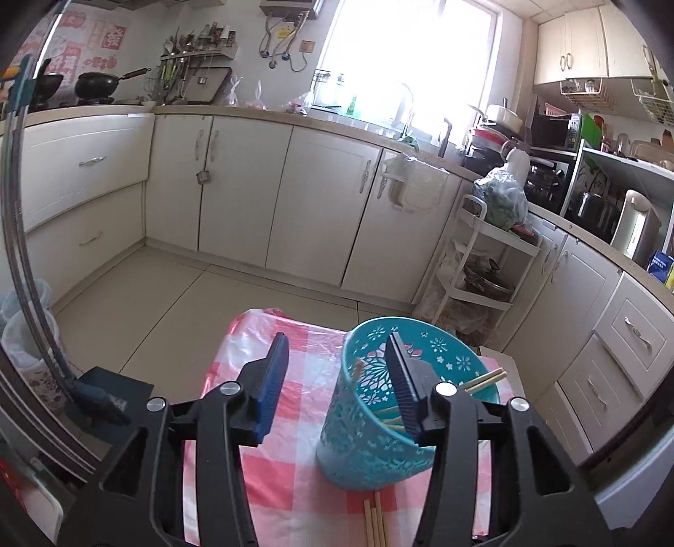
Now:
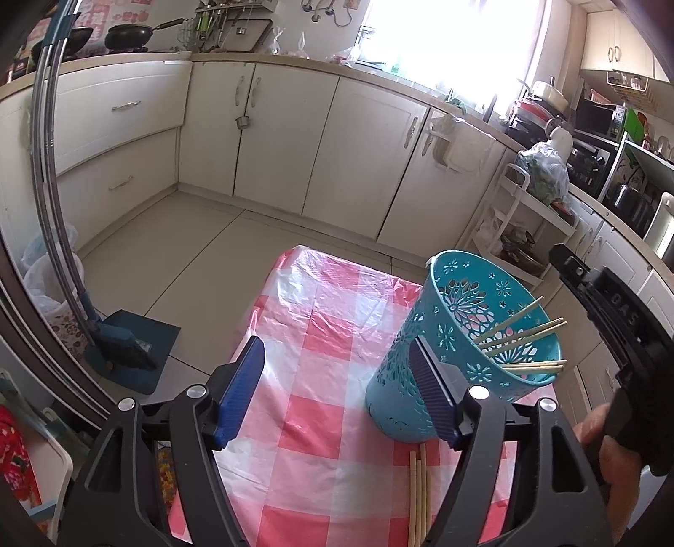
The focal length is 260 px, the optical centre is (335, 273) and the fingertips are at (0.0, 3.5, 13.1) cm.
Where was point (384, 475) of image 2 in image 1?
[339, 523]
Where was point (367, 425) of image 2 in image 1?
[319, 479]
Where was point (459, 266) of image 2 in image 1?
[386, 330]
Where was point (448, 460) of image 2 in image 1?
[405, 503]
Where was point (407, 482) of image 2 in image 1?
[363, 528]
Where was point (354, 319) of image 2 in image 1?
[302, 379]
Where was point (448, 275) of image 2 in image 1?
[376, 341]
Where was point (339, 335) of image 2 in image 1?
[288, 397]
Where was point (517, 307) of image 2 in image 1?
[456, 361]
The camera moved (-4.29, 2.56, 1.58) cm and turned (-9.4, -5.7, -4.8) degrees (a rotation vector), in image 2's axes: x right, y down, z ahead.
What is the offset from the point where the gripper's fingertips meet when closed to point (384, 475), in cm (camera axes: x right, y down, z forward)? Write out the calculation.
Same point in image 1: (339, 523)
Lens distortion: too large to triangulate
Estimated depth ≈ 18.3 cm
Right of the camera ≈ 4.6 cm
Down from the camera ≈ 18.7 cm
From the fingertips = (right, down, depth) - fingertips = (4.6, 18.7, 18.3) - (0.0, 3.5, 13.1) = (4.6, 15.2, 5.2) cm
If I closed now, would that point be between the fingertips? no
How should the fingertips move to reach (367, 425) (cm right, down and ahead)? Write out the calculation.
Same point in image 1: (319, 479)
Lens distortion: too large to triangulate
Estimated depth ≈ 22.2 cm
Right of the camera ≈ 3.2 cm
Down from the camera ≈ 15.0 cm
From the fingertips = (right, down, depth) - fingertips = (3.2, 15.0, 22.2) - (0.0, 3.5, 13.1) = (3.2, 11.5, 9.1) cm
If I closed now, would that point be between the fingertips? no
